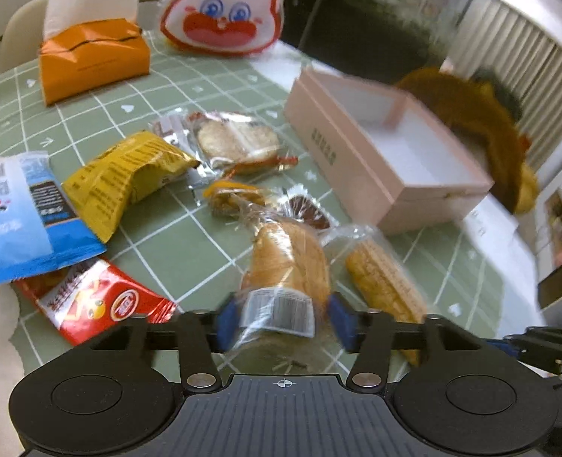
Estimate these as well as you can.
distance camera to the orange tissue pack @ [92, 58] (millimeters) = 234
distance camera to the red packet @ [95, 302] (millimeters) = 135
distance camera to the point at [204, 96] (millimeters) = 314
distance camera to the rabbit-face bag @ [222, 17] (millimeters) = 346
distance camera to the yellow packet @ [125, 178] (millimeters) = 164
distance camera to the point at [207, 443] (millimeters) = 40
